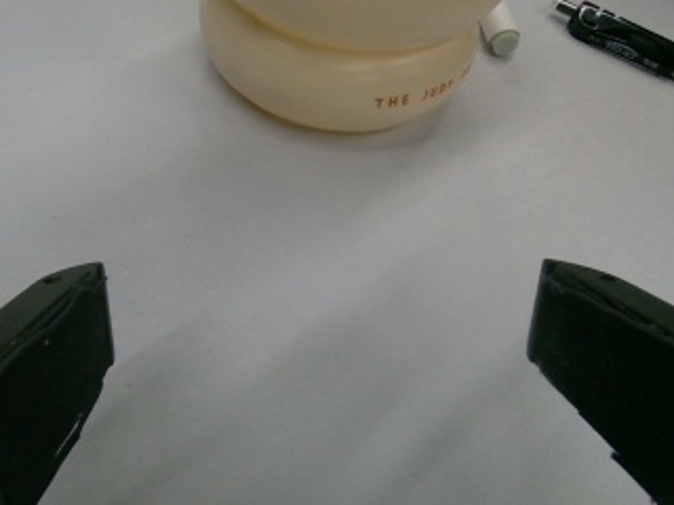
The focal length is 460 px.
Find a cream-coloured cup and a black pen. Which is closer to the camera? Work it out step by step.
Cream-coloured cup: pixel (335, 89), depth ~ 14.3 cm
Black pen: pixel (607, 32), depth ~ 20.8 cm
Compare the depths: 14.3 < 20.8
Closer to the camera: cream-coloured cup
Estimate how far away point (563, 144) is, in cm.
17.6
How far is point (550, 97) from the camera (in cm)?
19.1
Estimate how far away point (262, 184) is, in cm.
15.3
